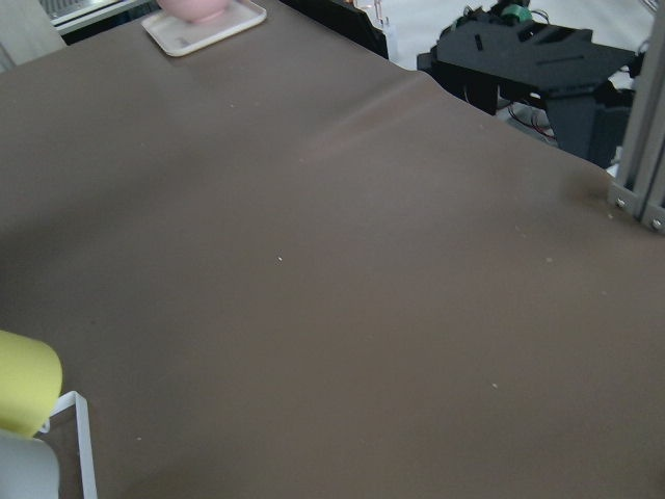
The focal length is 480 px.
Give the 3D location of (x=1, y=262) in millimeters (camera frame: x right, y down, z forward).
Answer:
(-396, 17, 571)

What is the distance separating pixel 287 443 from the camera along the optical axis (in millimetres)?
337

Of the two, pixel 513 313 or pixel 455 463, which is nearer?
pixel 455 463

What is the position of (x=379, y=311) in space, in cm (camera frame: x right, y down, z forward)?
(3.8, 5.3, 39.9)

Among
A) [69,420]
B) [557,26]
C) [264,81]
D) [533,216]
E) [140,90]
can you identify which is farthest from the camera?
[140,90]

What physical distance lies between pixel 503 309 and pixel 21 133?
2.814 ft

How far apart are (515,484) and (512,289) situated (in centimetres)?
15.0

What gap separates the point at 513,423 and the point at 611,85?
17.06 inches

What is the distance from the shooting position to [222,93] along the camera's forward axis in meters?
0.767

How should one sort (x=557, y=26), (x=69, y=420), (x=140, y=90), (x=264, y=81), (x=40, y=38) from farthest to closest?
(x=40, y=38), (x=140, y=90), (x=264, y=81), (x=557, y=26), (x=69, y=420)

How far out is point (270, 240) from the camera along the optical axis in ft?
1.615

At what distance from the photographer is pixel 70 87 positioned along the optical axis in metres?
0.945

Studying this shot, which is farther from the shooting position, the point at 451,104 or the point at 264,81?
the point at 264,81

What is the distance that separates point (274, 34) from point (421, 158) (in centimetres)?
51.7

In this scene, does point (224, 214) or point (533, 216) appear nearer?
point (533, 216)

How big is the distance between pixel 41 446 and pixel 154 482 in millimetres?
89

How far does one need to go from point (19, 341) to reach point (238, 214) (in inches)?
10.34

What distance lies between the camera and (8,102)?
0.965 meters

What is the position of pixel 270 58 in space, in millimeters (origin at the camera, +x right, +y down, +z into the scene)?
(-108, -324, 822)

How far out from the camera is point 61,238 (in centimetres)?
57.8

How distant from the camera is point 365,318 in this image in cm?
39.7

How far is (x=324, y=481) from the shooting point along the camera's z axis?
0.314 metres

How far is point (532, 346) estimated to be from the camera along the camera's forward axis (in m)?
0.347
